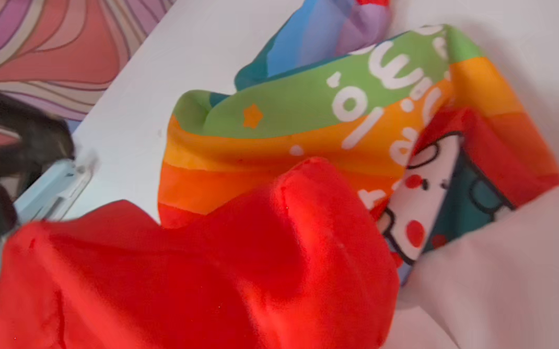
- Give the depth of pixel 94,160 relative to the camera.
- 0.521 meters.
- What distance is there between pixel 94,160 and pixel 527,13?
- 0.528 meters.
- how far away is pixel 481,45 from the camera in this shot
- 0.265 meters.
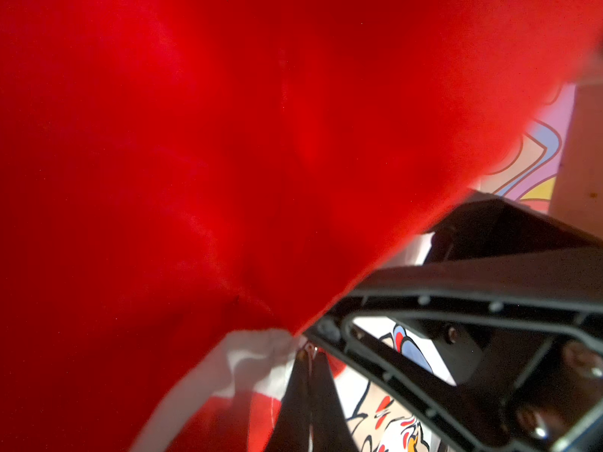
- Give the depth of pixel 251,394 relative to the camera.
- 0.097 meters.
- What distance is there between pixel 316,342 and pixel 307,437?
- 0.037 meters.
- how far away is pixel 316,342 from the camera in this shot
- 0.098 meters.
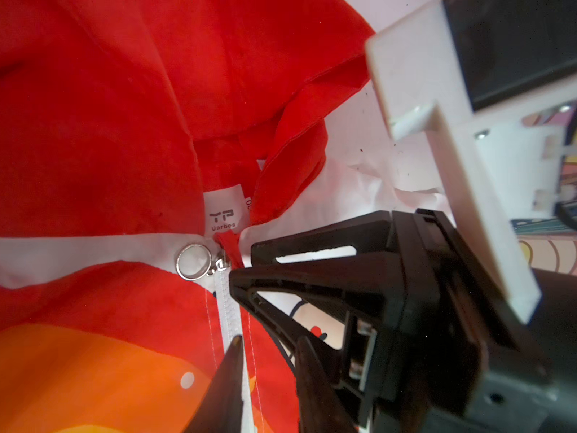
- Give the depth of pixel 84,231 relative to the camera.
- 0.108 meters.
- What distance is there between pixel 379,67 and pixel 36,347?
- 0.173 meters.
- how far away is pixel 20,253 from the camera in this shot
- 0.093 meters.
